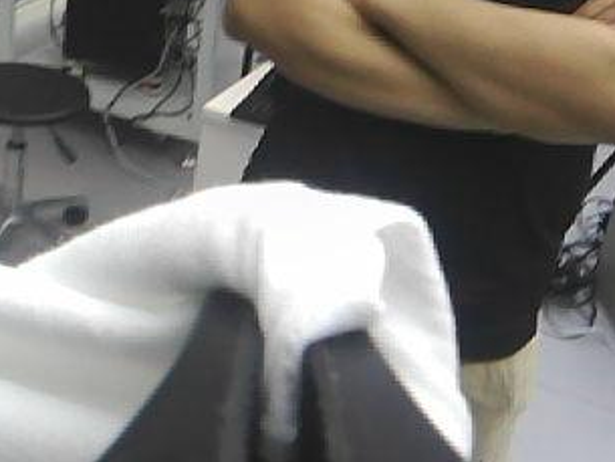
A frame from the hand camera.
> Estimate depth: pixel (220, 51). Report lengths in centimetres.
318 cm.
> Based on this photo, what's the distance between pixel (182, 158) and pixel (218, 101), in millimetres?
Close to 1089 mm.
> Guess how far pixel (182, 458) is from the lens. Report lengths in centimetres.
That's 8 cm.
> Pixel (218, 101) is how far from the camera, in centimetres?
Around 204 cm.
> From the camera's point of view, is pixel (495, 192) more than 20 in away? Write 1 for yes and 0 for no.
1
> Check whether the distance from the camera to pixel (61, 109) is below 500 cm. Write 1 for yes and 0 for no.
1
